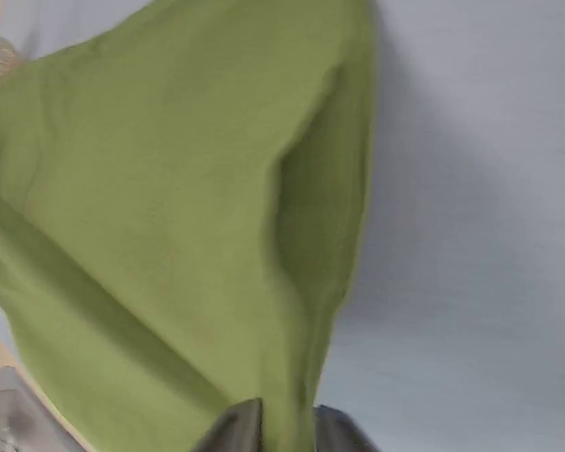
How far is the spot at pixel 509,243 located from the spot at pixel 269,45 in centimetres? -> Approx. 12.7cm
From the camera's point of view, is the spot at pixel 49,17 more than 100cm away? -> No
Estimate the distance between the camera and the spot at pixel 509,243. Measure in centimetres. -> Approx. 10.5cm
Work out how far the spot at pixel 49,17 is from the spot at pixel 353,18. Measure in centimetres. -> Approx. 56.3cm
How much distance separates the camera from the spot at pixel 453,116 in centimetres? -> Approx. 11.8cm
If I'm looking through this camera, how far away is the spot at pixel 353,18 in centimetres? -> Approx. 13.1cm
